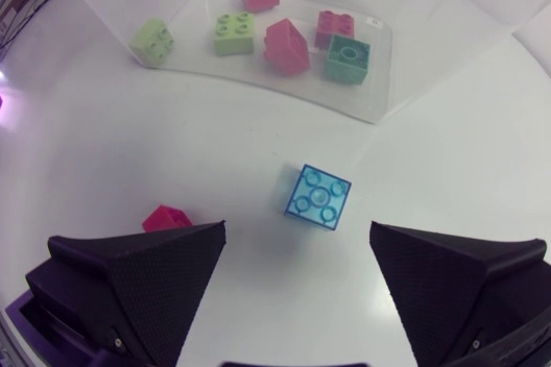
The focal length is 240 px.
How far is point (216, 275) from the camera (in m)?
0.137
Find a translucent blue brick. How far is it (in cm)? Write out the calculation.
Location: (317, 199)
Endpoints: (295, 188), (342, 207)
Apparent size = √((342 − 295)² + (207 − 188)²) = 51 px
True size ≈ 3.0 cm
Distance = focal length × true size / apparent size = 240 × 3.0 / 51 = 14.1 cm
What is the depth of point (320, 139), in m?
0.168
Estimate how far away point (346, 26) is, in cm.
9.1
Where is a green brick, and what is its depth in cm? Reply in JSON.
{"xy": [234, 31], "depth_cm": 11.3}
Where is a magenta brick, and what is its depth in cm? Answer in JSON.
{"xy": [285, 53], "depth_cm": 12.5}
